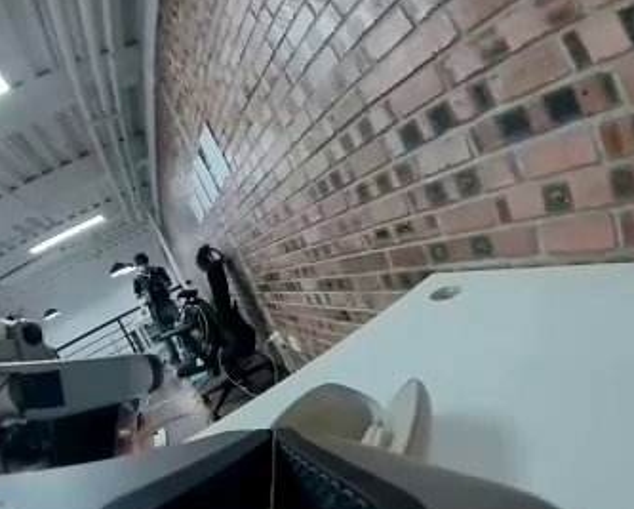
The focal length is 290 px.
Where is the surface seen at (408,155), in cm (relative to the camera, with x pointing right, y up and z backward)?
(18.2, 19.7, -56.4)

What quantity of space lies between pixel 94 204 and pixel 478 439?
184.79 inches

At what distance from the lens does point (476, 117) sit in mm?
427

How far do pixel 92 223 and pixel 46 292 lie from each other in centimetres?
119.8

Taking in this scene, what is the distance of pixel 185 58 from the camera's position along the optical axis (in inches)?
45.20

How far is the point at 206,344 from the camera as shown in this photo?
5.580 feet

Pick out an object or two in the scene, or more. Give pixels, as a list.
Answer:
- case [349, 412]

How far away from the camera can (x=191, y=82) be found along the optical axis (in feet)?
4.012

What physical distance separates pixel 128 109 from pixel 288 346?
2.728 metres

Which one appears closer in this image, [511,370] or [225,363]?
[511,370]

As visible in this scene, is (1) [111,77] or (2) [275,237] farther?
(1) [111,77]

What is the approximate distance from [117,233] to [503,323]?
14.577 feet

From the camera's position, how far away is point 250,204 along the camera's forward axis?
1274 mm

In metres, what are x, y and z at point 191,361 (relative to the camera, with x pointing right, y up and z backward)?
(-0.827, -0.703, -1.705)

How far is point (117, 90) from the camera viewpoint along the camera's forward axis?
1.767 m

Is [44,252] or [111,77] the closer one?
[111,77]

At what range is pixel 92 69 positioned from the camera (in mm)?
1492

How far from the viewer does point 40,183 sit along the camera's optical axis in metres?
2.540
